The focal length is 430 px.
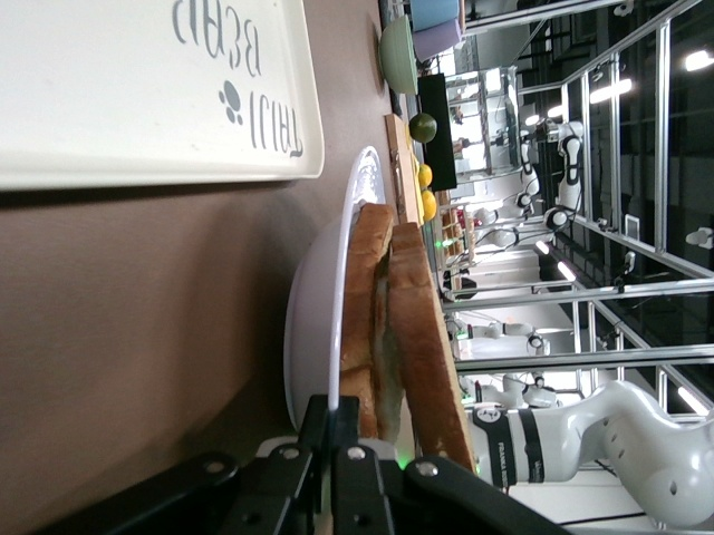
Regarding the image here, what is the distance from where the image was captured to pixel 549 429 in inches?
25.77

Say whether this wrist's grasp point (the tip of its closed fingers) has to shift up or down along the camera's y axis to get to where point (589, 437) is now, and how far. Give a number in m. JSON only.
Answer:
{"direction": "down", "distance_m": 0.192}

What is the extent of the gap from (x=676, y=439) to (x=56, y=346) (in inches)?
29.11

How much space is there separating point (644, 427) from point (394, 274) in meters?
0.62

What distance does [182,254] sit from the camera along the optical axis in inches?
6.00

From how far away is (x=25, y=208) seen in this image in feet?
0.32

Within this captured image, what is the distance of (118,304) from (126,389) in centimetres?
2.4

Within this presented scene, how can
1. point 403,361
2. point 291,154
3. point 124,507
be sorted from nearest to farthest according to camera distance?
point 124,507 → point 403,361 → point 291,154

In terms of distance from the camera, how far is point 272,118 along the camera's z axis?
245 mm

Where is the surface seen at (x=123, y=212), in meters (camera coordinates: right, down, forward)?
(-0.070, -0.018, 0.126)

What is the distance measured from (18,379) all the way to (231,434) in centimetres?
9.0

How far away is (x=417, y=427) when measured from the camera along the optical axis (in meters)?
0.16

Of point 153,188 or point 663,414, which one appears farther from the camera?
point 663,414

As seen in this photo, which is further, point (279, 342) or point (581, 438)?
point (581, 438)

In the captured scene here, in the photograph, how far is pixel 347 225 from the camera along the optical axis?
0.17 metres

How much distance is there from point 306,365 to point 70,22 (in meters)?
0.13

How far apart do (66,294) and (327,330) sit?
0.09 metres

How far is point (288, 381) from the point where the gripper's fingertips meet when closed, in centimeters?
3.4

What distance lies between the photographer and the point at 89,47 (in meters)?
0.12

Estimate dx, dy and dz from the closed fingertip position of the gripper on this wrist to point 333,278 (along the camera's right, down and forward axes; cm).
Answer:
(-0.1, -6.0, 1.4)

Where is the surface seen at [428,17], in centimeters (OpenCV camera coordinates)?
(15.7, -58.7, 98.6)

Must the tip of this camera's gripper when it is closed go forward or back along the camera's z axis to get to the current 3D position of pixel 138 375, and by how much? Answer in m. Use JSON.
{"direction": "back", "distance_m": 0.039}

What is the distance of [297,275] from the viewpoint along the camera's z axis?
0.20 metres

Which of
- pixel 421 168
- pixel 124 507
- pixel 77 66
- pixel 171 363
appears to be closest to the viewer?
pixel 124 507

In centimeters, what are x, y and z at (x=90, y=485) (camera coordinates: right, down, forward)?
(-6.7, 5.3, 10.6)

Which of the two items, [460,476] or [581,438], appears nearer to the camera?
[460,476]

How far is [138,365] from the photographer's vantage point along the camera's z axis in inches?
4.95
